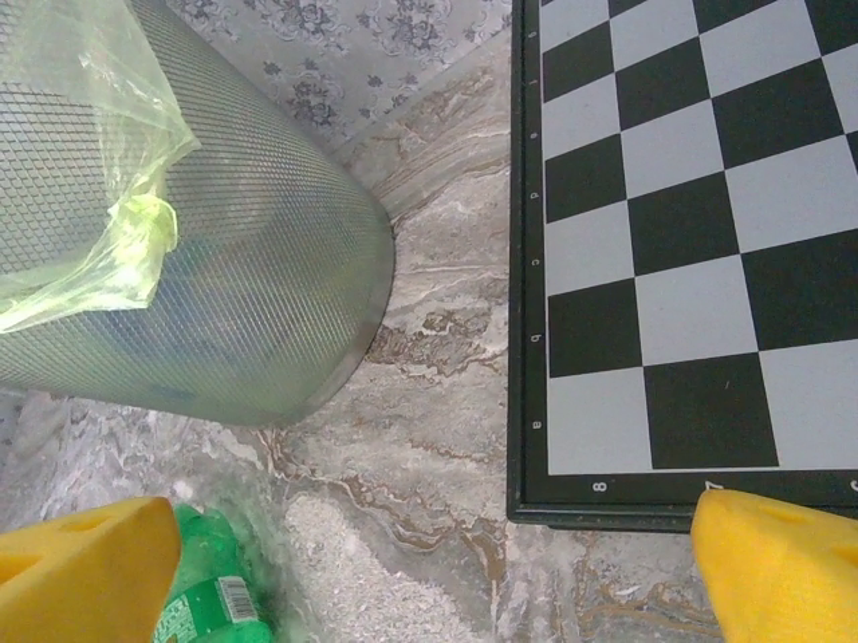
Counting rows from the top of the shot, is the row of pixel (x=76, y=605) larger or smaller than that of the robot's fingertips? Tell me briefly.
The row number is larger for pixel (x=76, y=605).
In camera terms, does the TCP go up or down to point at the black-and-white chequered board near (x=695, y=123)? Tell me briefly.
Move the hand up.
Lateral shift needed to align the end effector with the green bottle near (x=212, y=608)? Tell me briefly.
Around 12.3 cm to the left.
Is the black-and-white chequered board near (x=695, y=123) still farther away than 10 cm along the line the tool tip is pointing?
yep
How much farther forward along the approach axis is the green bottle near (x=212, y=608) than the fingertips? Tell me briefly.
The green bottle near (x=212, y=608) is 12.6 cm ahead.
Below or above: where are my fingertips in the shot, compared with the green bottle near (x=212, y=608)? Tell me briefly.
In the shot, the fingertips are above the green bottle near (x=212, y=608).
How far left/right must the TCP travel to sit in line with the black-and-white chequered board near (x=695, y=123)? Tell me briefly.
11.6 cm to the right or so.
